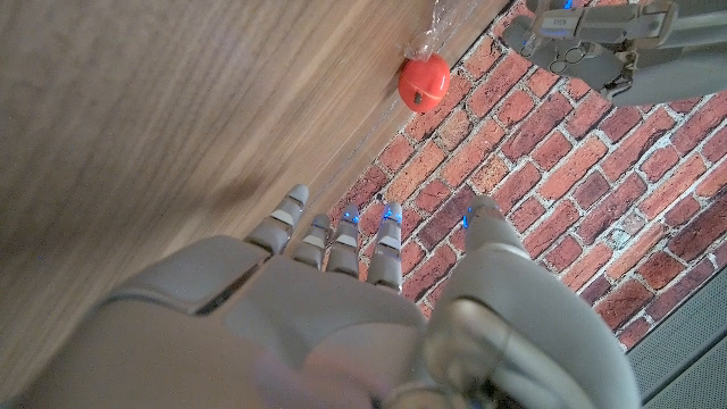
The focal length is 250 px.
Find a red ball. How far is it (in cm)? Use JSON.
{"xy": [425, 74], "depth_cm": 27.5}
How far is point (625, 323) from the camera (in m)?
0.65
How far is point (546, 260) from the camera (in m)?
0.66
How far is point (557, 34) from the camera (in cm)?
19.1
